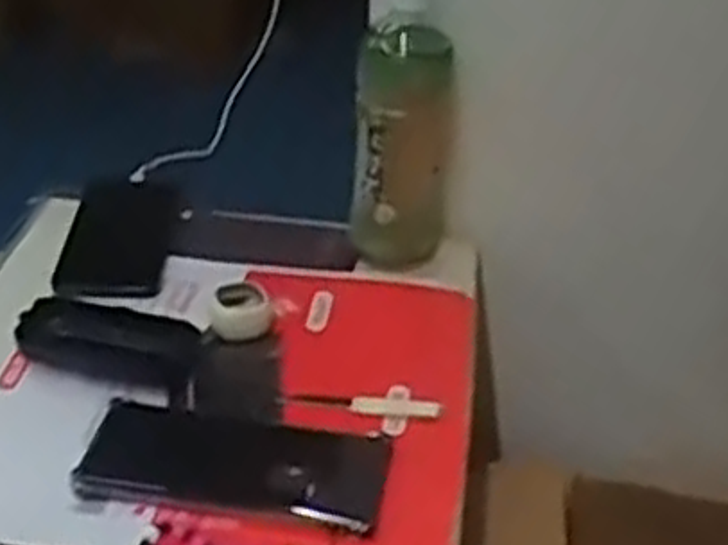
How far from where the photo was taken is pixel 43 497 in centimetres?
63.3

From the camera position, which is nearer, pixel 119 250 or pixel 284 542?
pixel 284 542

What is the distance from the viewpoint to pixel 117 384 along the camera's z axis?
71.6cm

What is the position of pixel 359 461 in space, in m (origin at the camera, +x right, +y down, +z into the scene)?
(-0.003, 0.108, 0.672)

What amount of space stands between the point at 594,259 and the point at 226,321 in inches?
11.30

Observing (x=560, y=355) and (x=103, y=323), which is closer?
(x=103, y=323)

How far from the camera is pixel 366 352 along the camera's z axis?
2.513ft

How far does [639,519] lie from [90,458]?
1.307ft

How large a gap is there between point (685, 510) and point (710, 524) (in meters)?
0.022

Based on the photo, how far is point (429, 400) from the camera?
0.721 m

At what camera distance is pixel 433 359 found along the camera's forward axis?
0.759m

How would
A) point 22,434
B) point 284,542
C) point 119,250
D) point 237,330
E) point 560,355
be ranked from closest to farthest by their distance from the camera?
1. point 284,542
2. point 22,434
3. point 237,330
4. point 119,250
5. point 560,355

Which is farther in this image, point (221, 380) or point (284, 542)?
point (221, 380)

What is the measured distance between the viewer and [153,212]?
88.4cm

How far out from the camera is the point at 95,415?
2.257 feet

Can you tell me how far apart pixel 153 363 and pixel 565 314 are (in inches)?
14.83

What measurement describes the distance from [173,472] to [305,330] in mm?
153

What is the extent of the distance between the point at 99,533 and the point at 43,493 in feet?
0.153

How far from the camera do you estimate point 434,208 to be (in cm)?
84.4

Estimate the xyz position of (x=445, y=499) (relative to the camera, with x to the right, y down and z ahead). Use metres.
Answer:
(0.044, 0.123, 0.637)

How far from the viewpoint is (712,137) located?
636 mm

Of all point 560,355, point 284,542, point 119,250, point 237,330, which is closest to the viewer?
point 284,542

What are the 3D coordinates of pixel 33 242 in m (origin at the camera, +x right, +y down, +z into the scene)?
(-0.241, -0.022, 0.859)
